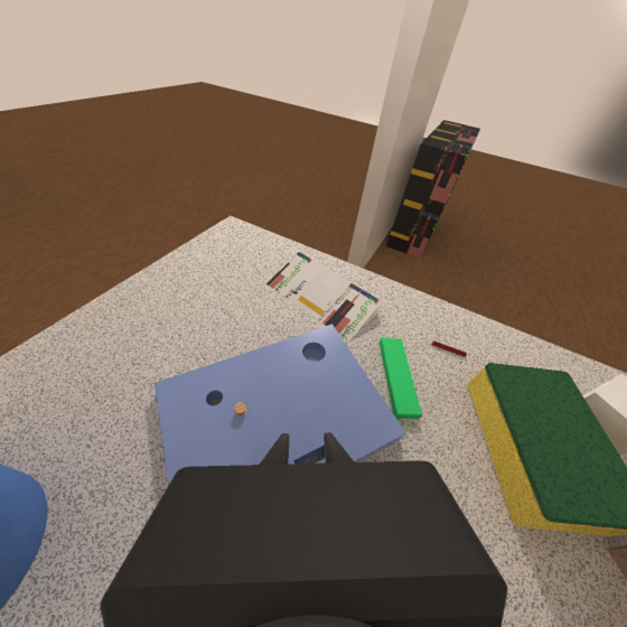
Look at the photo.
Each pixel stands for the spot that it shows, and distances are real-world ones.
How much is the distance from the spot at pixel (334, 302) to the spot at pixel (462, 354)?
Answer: approximately 5 in
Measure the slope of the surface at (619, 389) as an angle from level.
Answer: approximately 0 deg
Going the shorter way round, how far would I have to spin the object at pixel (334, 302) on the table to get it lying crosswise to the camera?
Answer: approximately 40 deg
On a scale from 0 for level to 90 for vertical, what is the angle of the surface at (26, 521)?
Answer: approximately 90 deg
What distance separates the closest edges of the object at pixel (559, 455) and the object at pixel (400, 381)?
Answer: approximately 2 in
